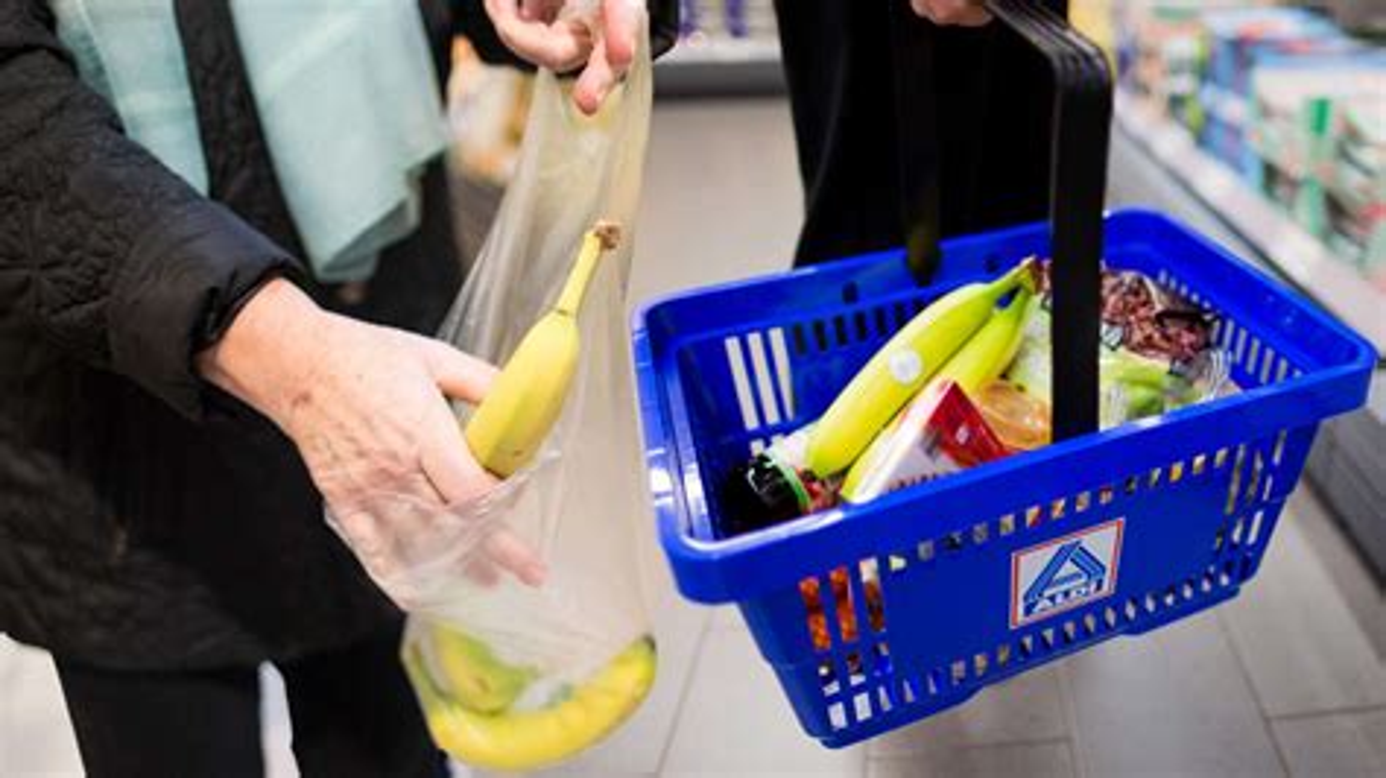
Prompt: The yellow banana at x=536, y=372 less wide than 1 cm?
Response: No.

